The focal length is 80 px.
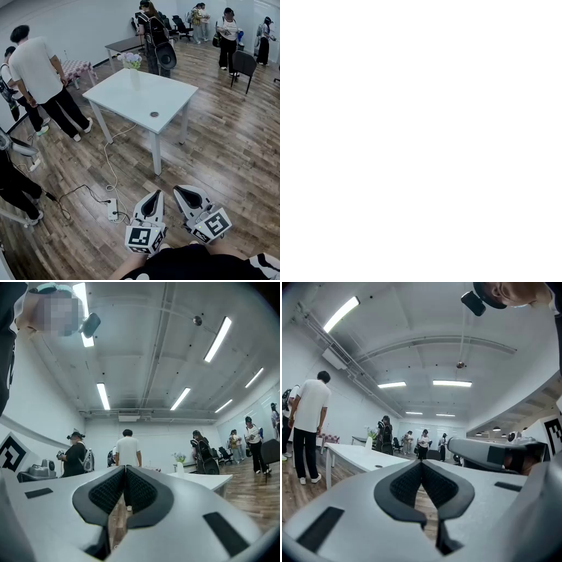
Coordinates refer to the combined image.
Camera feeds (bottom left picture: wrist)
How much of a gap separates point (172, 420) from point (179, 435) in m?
0.97

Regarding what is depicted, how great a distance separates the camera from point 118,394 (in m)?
3.06

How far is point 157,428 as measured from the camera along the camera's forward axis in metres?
4.24

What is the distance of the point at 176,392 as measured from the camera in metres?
3.57

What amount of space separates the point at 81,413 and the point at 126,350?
9.881ft

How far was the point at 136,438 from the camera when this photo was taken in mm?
3837

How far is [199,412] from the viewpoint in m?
4.98

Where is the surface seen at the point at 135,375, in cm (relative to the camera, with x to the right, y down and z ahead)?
(-11.6, -148.4, 247.0)

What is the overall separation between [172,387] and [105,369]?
262.9 centimetres

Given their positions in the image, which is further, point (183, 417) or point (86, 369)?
point (183, 417)

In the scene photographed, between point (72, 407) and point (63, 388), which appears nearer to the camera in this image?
point (63, 388)

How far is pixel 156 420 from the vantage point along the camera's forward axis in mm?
3953

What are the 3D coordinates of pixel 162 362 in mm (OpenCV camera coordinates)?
(740, -1841, 2286)

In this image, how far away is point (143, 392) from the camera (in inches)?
121.59

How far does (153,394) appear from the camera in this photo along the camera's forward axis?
11.687ft

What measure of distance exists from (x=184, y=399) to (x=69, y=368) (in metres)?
4.95

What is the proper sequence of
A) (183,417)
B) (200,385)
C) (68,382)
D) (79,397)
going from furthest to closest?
(183,417)
(200,385)
(79,397)
(68,382)
